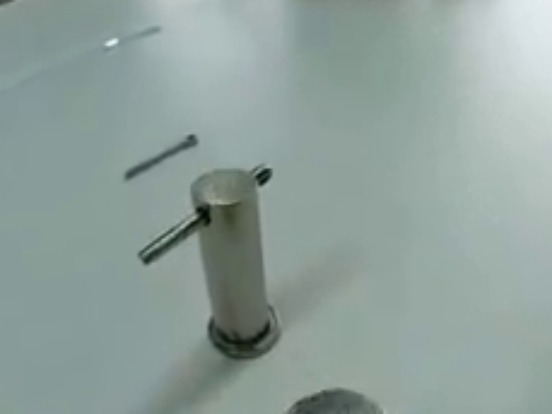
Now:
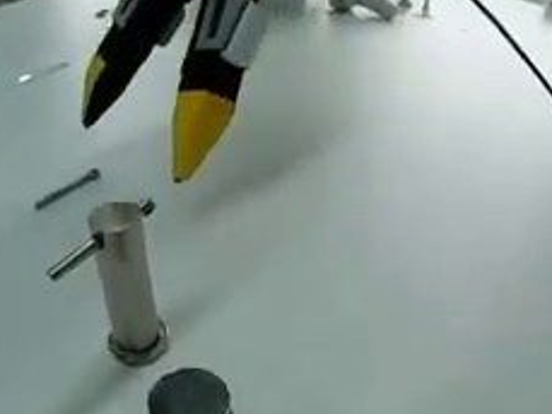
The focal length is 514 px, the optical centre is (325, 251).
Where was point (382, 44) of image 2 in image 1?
[488, 12]
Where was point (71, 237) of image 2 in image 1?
[167, 211]
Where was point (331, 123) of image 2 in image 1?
[447, 92]
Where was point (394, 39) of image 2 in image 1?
[500, 8]
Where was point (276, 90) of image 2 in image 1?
[382, 57]
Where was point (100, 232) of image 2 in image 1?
[205, 205]
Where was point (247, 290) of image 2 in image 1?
[367, 273]
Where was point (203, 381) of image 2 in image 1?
[353, 408]
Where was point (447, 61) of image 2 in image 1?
out of view
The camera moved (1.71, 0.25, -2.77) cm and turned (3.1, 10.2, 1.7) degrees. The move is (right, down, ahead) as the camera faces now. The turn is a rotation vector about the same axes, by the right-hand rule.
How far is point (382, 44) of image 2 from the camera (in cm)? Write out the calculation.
Match in image 1: (488, 12)
Lens distortion: too large to triangulate
Estimated depth ≈ 66.7 cm
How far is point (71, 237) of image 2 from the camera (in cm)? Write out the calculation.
Match in image 1: (167, 211)
Lens distortion: too large to triangulate
Estimated depth ≈ 25.7 cm
